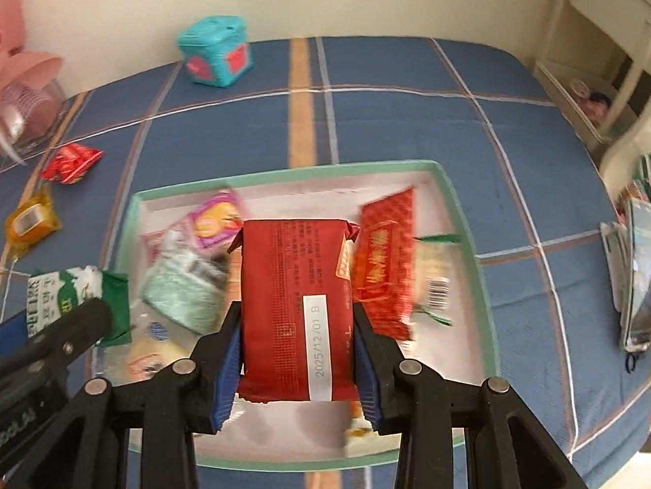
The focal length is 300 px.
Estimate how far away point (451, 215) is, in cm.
23.4
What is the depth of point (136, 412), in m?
0.060
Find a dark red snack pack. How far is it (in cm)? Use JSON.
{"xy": [297, 312], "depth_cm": 10.1}
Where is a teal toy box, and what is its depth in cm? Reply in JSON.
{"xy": [214, 48], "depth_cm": 32.3}
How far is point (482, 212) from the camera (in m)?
0.251
